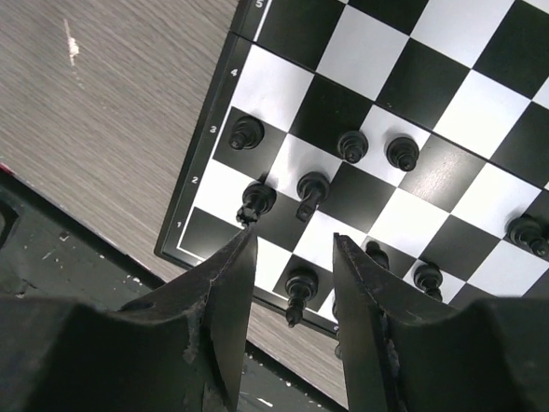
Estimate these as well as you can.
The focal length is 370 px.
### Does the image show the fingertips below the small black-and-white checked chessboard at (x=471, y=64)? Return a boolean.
True.

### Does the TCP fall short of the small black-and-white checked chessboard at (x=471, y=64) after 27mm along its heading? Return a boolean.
true

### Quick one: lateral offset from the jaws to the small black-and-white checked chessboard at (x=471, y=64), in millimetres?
Roughly 79mm to the right.

